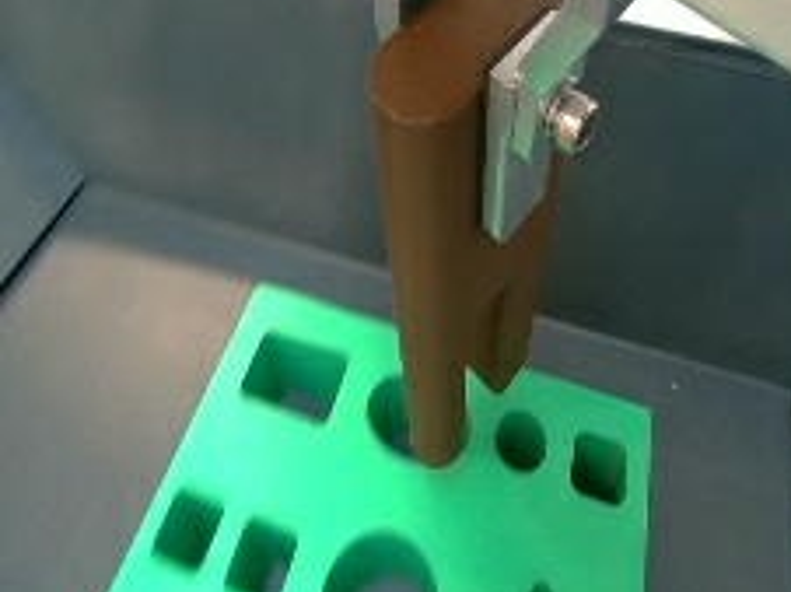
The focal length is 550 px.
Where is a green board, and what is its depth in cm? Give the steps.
Pixel: (288, 492)
Edge pixels: (152, 506), (645, 506)
Apparent size = 645 − 152 = 493 px
Actual size ≈ 23.5 cm
Depth = focal length × actual size ÷ apparent size = 550 × 23.5 ÷ 493 = 26.2 cm
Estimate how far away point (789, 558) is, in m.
0.294
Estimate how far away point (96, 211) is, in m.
0.422
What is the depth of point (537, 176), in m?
0.135
